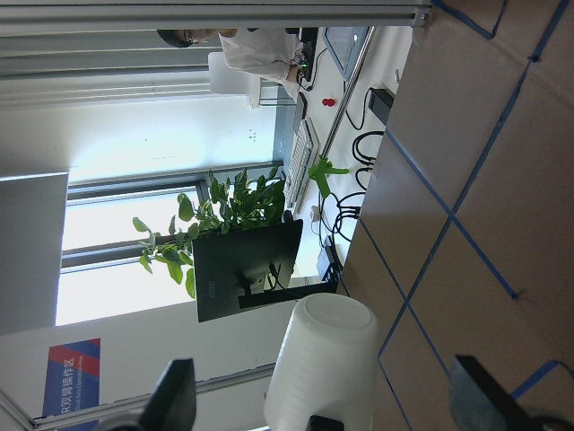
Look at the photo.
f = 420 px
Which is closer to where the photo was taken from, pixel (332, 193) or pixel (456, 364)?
pixel (456, 364)
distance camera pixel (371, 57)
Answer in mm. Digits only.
953
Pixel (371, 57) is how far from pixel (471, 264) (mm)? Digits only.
553
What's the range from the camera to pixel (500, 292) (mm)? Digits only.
573
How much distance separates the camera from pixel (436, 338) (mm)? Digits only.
739
